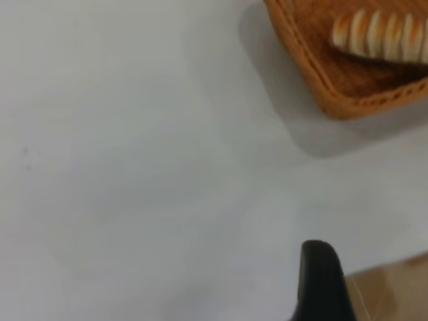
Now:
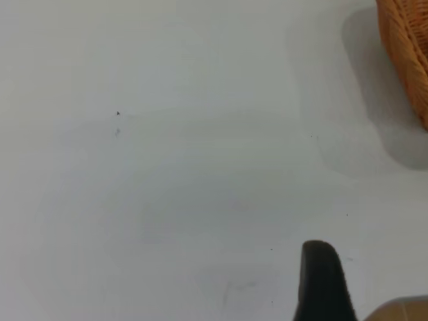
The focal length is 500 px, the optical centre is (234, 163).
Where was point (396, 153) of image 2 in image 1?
[306, 145]
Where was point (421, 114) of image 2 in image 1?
[322, 107]
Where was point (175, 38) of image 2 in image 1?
[73, 60]
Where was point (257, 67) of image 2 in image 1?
[162, 79]
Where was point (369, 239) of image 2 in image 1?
[294, 233]
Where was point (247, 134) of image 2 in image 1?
[164, 151]
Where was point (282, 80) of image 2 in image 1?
[189, 89]
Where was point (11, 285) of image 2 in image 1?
out of view
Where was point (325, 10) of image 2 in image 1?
[219, 10]
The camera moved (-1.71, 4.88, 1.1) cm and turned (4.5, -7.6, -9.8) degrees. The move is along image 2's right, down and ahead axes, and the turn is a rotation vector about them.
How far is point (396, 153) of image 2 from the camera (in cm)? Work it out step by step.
In image 1: (306, 145)
Lens distortion: small
With the camera's turn undone = (306, 145) rotated by (-4.5, 7.6, 9.8) degrees = (374, 203)
Parallax in y = 203 - 153 = 50 px
Pixels from centre = 203 - 163 = 40 px
Depth = (focal length * move down - pixels from centre * move ahead) / parallax = (500 * 4.88 - 40 * 1.1) / 50 = (2440 - 44) / 50 = 2396 / 50 = 47.9 cm
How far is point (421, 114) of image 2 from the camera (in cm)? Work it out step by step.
In image 1: (322, 107)
Lens distortion: small
With the camera's turn undone = (322, 107) rotated by (-4.5, 7.6, 9.8) degrees = (397, 167)
Parallax in y = 167 - 114 = 53 px
Pixels from centre = 167 - 163 = 4 px
Depth = (focal length * move down - pixels from centre * move ahead) / parallax = (500 * 4.88 - 4 * 1.1) / 53 = (2440 - 4.4) / 53 = 2435.6 / 53 = 46.0 cm
